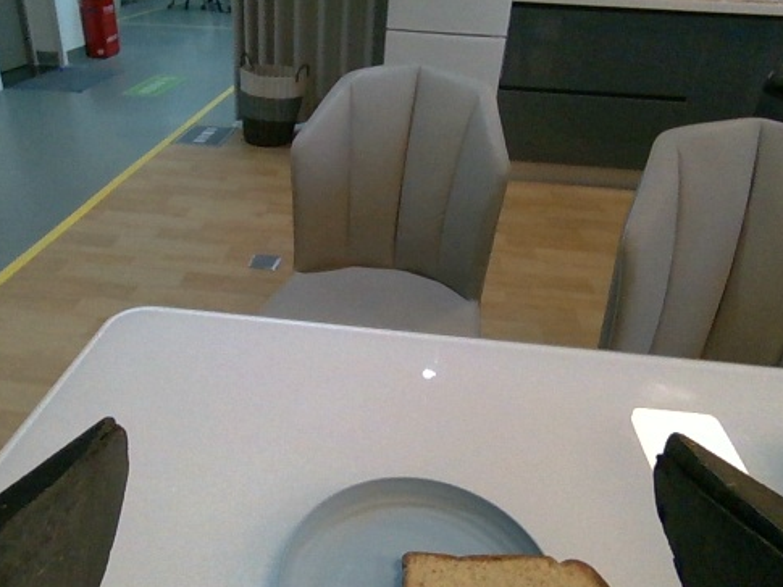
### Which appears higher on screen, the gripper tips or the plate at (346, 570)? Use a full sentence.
In the picture, the gripper tips appear higher than the plate at (346, 570).

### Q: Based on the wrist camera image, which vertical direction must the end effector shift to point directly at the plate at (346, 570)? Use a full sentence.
In this camera frame, the fingers aim at the plate at (346, 570) once they move down.

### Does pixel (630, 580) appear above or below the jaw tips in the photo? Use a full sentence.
In the photo, pixel (630, 580) is below the jaw tips.

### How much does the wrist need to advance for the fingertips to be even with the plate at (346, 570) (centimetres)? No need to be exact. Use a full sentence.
The gripper's remaining advance to be level with the plate at (346, 570) is 24 centimetres.

